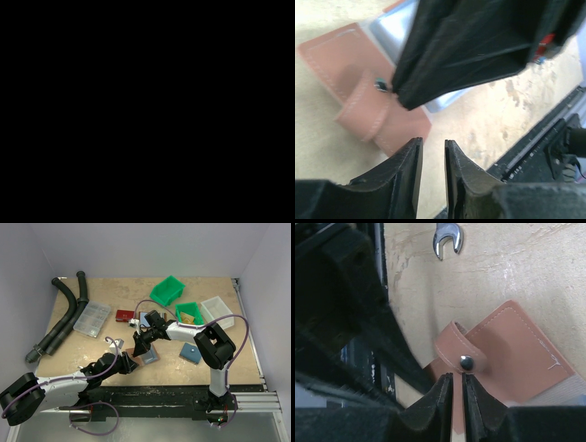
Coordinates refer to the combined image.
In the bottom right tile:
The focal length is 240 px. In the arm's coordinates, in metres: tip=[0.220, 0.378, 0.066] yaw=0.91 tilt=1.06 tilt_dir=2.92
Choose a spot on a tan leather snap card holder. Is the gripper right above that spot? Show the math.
Tan leather snap card holder: at (516, 348)
Spot straight below the gripper: (460, 369)
Offset right in the picture: about 0.027 m
Offset up in the picture: about 0.013 m
Picture right, in the arm's axes = (cos(yaw), sin(yaw)) = (cos(0.91), sin(0.91)) = (0.614, 0.790)
Picture up, in the arm's axes = (-sin(yaw), cos(yaw)) = (-0.790, 0.614)
Move = offset right * picture right + offset up * picture up = 0.027 * (0.614, 0.790) + 0.013 * (-0.790, 0.614) = (0.006, 0.029) m
Target = tip + move = (0.220, 0.378) + (0.006, 0.029) = (0.226, 0.407) m
Length of the move = sqrt(0.006^2 + 0.029^2) = 0.030 m
Lined up (within 0.02 m)? 0.030 >= 0.02, so no
